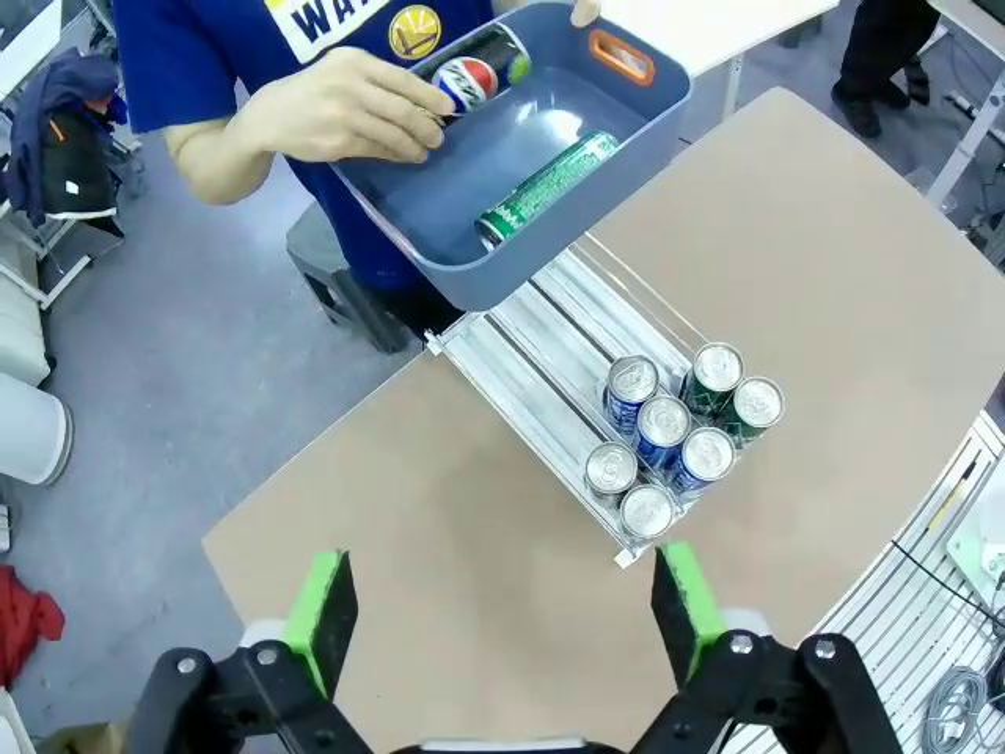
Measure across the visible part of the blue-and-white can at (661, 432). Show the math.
Real size ≈ 4.7 cm
Edge pixels: (638, 421), (682, 442)
Size in the image = √((682 - 638)² + (442 - 421)²) = 49 px
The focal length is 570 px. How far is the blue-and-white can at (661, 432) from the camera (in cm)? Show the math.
Distance = focal length · real size / size in the image = 570 · 4.7 / 49 = 54.7 cm
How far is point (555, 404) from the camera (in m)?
0.693
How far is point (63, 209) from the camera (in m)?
1.688
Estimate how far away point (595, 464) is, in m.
0.543
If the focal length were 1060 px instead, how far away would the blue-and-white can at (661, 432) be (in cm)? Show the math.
Distance = focal length · real size / size in the image = 1060 · 4.7 / 49 = 101.7 cm
